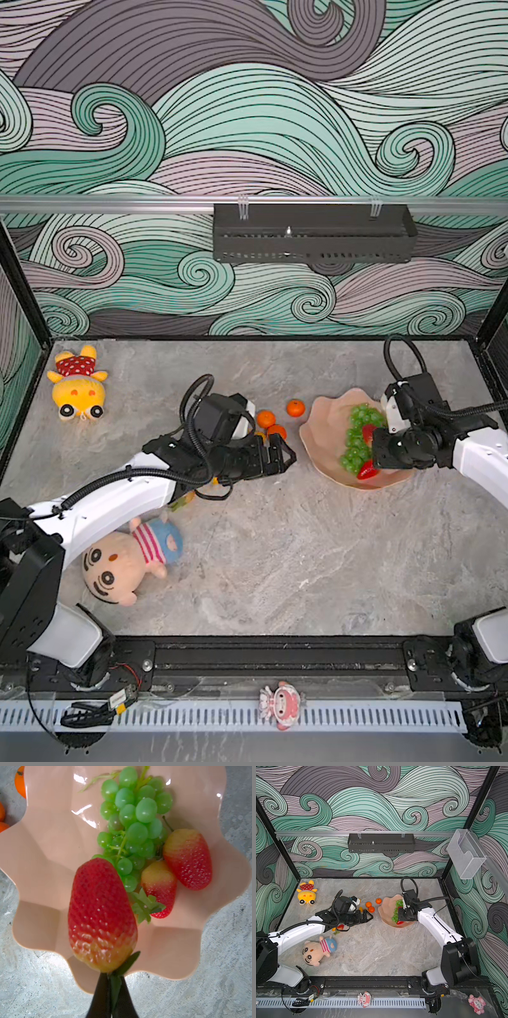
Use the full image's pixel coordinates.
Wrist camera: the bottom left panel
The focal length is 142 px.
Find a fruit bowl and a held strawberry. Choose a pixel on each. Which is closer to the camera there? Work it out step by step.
Fruit bowl: at (45, 853), depth ≈ 19.0 cm
Held strawberry: at (101, 914), depth ≈ 7.5 cm
Comparison: 7.5 < 19.0
Closer to the camera: held strawberry
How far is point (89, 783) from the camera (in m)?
0.170
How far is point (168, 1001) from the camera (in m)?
0.204
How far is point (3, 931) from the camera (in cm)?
23.6
